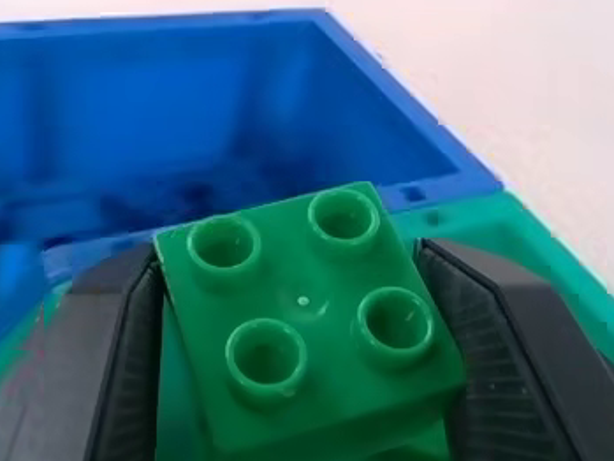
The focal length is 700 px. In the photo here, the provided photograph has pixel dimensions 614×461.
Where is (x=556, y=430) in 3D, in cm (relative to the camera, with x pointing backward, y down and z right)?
(-6.3, 1.8, 2.2)

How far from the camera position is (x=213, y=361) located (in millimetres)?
81

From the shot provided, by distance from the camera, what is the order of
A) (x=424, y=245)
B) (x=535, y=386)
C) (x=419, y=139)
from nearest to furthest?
(x=535, y=386)
(x=424, y=245)
(x=419, y=139)

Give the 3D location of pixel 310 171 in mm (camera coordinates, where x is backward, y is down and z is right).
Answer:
(-297, -25, 1)

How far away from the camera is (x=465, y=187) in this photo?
0.697 feet

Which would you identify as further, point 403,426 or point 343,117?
point 343,117

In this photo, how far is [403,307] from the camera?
0.084m

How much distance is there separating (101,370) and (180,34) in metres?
0.205

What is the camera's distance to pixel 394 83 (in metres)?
0.257

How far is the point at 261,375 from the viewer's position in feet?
0.268

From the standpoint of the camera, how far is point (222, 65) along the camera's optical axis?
0.269 metres

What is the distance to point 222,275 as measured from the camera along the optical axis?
0.084m

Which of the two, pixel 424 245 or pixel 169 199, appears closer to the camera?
pixel 424 245

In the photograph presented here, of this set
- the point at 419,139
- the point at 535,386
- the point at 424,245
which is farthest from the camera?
the point at 419,139

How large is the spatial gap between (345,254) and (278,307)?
0.037ft

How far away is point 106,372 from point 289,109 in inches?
9.48

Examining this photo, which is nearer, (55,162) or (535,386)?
(535,386)

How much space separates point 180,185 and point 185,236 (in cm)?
20.4

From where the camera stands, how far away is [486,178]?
218 millimetres

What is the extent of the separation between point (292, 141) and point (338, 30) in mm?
52

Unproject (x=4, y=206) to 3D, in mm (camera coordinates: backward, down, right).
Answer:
(-252, -9, -113)

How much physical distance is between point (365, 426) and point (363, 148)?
19.6 centimetres

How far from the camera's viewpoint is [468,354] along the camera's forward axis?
8.0 cm
